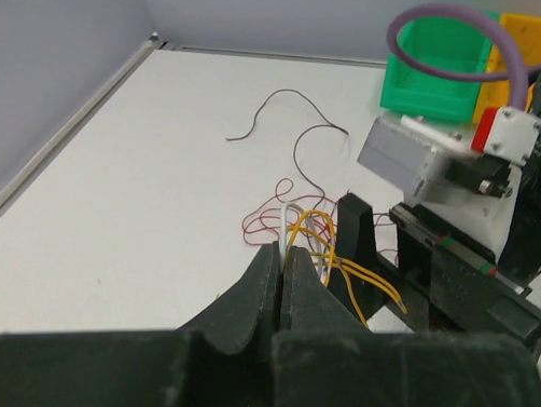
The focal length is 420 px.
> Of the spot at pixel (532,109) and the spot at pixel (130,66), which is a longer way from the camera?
the spot at pixel (130,66)
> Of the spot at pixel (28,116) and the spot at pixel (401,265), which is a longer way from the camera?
the spot at pixel (28,116)
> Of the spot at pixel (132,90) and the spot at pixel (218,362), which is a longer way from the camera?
the spot at pixel (132,90)
